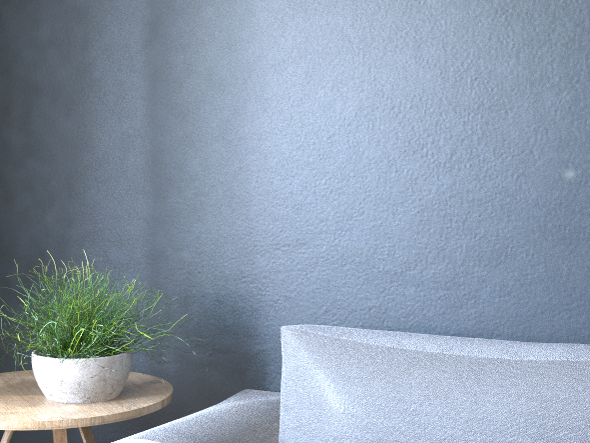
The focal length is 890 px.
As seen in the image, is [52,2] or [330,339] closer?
[330,339]

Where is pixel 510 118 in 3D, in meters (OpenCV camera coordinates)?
(0.48, -0.23, 2.03)

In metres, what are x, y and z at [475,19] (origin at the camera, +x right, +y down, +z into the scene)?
(0.41, -0.46, 2.06)

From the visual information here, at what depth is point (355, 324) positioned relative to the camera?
7.20 feet

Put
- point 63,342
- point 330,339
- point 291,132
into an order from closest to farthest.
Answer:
1. point 330,339
2. point 63,342
3. point 291,132

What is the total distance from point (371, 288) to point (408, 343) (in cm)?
33

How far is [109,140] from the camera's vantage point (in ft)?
8.19

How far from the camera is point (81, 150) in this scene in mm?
2536

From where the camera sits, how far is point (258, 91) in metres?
2.29

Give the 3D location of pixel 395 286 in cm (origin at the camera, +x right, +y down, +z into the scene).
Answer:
(24, 16, 215)

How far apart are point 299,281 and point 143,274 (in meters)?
0.48

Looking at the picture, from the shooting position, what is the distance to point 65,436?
2258 mm

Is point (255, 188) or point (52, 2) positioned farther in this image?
point (52, 2)

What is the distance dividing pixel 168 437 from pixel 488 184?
3.00 feet

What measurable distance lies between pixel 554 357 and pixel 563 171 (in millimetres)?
461

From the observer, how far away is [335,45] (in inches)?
86.7

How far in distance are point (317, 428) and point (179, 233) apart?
0.79 meters

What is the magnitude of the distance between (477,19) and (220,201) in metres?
0.79

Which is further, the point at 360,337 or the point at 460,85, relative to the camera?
the point at 460,85

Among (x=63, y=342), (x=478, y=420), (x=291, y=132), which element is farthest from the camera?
(x=291, y=132)

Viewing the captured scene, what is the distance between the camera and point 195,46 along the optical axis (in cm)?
237

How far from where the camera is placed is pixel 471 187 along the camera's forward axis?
207 centimetres

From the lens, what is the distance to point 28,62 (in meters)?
2.61
